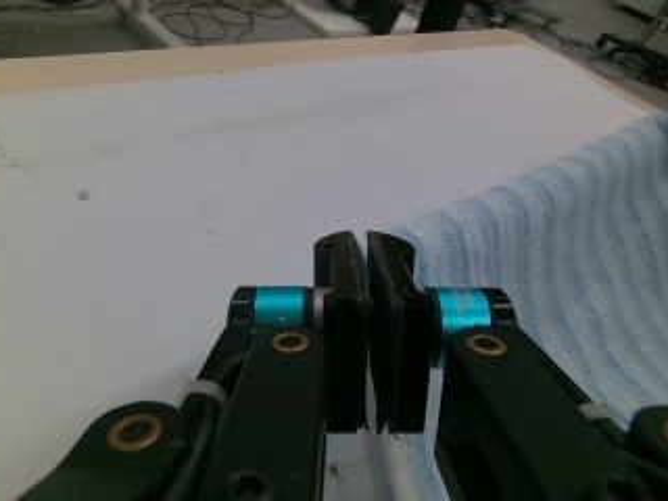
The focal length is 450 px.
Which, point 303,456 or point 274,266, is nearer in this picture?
point 303,456

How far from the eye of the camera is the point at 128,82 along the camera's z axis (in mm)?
271

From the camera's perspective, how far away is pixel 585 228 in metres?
0.21

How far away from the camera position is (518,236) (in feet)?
0.61

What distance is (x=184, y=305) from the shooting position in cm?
17.3

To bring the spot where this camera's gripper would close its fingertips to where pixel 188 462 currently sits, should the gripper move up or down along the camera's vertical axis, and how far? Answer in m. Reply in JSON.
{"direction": "down", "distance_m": 0.018}

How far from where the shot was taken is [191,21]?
73.14 inches

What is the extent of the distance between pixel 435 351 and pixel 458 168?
0.24 m

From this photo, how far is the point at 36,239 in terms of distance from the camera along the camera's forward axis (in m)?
0.18

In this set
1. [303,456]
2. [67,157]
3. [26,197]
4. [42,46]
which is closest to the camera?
[303,456]

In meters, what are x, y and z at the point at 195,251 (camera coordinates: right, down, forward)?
(-0.060, 0.000, 0.193)

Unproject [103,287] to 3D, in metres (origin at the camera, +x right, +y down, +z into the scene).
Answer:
(-0.089, 0.014, 0.170)

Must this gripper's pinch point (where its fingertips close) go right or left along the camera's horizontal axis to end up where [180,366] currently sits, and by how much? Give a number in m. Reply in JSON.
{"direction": "left", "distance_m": 0.058}

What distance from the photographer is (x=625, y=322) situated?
216 millimetres

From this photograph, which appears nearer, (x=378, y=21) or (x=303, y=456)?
(x=303, y=456)

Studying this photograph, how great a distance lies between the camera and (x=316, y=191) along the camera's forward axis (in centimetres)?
24.3

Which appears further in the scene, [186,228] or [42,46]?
[42,46]

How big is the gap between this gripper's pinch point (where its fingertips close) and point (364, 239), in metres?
0.11

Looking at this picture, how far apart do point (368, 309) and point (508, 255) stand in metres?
0.12

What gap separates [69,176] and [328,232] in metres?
0.12

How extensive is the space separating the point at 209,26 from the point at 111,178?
1.95 meters

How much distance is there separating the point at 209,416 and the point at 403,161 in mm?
244

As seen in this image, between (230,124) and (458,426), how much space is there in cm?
23.5

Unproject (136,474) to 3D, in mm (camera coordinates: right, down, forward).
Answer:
(-22, 25, 48)

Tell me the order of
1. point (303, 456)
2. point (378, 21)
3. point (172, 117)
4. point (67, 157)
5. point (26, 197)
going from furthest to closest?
1. point (378, 21)
2. point (172, 117)
3. point (67, 157)
4. point (26, 197)
5. point (303, 456)

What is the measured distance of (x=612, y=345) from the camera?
20.8 cm

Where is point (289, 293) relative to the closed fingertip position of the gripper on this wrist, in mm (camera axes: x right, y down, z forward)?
(-13, 0, -30)
